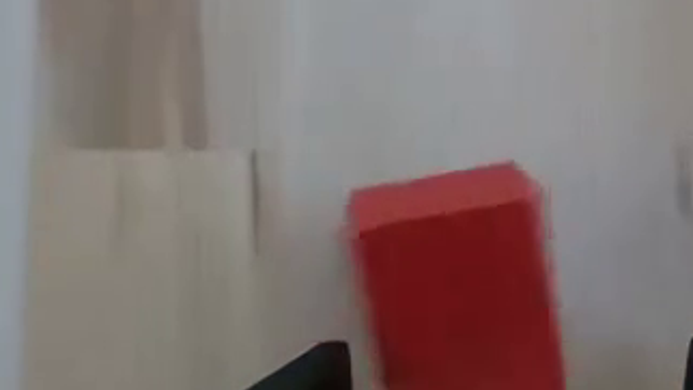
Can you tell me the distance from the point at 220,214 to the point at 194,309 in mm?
16

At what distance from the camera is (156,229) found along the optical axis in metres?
0.122

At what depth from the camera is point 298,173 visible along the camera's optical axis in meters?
0.122

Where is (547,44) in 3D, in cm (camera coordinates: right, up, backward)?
(3.6, 2.7, -12.4)

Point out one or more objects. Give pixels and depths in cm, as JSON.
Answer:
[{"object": "red block", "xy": [463, 354], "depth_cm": 9.7}]

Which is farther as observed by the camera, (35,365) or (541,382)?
(35,365)

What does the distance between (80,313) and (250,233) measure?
3.0cm

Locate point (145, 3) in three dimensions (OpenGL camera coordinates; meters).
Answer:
(-0.034, 0.033, -0.129)

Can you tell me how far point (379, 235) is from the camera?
0.323ft

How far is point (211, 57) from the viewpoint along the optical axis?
4.99 inches

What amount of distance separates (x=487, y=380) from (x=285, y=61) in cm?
6.5

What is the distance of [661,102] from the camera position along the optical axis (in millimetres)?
121

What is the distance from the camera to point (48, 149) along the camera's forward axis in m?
0.125

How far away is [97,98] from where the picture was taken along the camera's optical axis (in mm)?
127

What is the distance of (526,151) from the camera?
120 mm

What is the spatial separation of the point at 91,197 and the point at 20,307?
0.068 feet

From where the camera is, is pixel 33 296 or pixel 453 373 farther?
pixel 33 296
